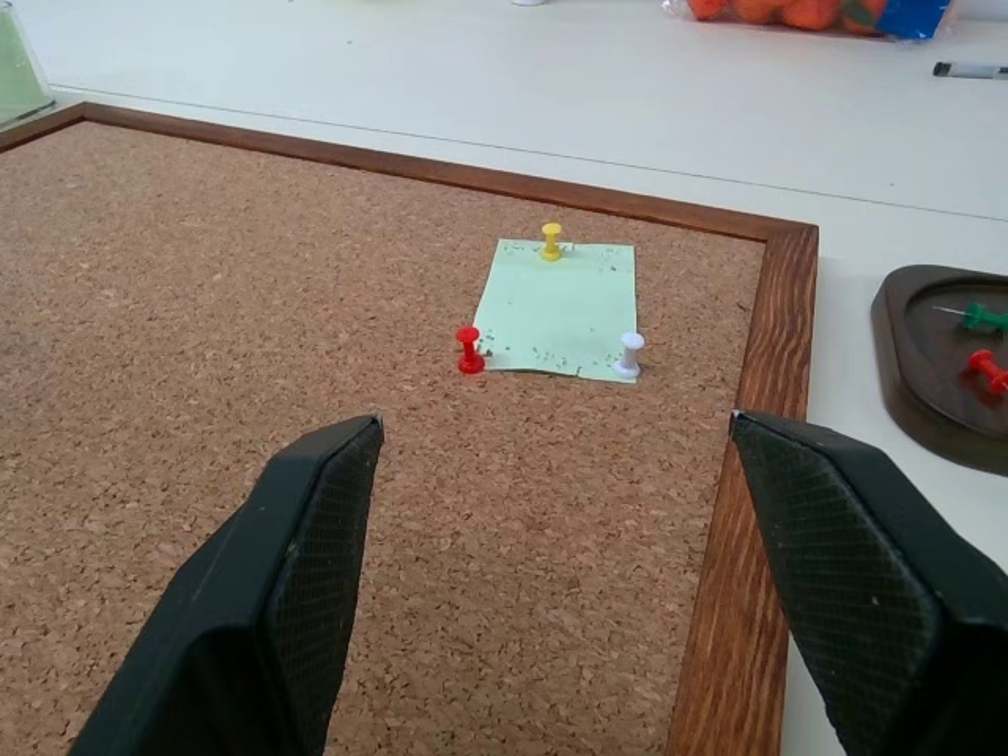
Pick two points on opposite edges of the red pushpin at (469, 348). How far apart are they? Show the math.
True span ≈ 1.4 cm
Endpoints: (467, 326), (472, 373)
Span in pixels = √((472 − 467)² + (373 − 326)²) = 47 px
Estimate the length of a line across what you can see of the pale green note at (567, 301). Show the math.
True span ≈ 5.1 cm
Endpoints: (482, 293), (637, 308)
Span in pixels = √((637 − 482)² + (308 − 293)²) = 156 px
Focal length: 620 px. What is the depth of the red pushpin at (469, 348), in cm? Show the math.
Depth = focal length × true span ÷ span in pixels = 620 × 1.4 ÷ 47 = 18.5 cm
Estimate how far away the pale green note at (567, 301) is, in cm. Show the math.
Depth = focal length × true span ÷ span in pixels = 620 × 5.1 ÷ 156 = 20.3 cm
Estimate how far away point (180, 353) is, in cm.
18.6
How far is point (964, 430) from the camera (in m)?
0.164
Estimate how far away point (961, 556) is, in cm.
6.2
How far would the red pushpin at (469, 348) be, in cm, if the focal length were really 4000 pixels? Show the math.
Depth = focal length × true span ÷ span in pixels = 4000 × 1.4 ÷ 47 = 119.1 cm
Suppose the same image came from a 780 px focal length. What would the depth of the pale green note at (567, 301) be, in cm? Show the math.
Depth = focal length × true span ÷ span in pixels = 780 × 5.1 ÷ 156 = 25.5 cm
